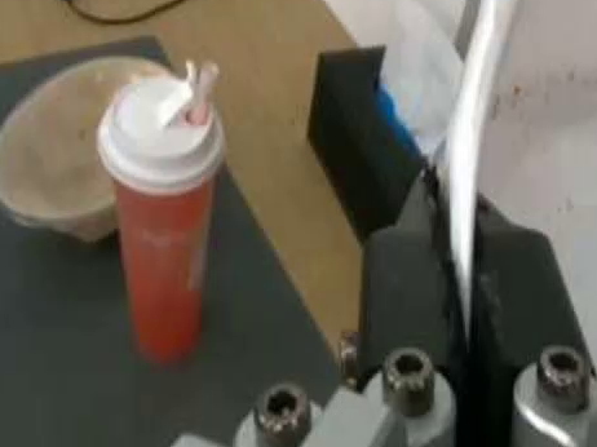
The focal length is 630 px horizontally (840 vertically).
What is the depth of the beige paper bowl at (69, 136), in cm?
64.0
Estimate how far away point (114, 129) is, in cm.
46.1
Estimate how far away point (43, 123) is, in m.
0.63
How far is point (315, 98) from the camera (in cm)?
76.8
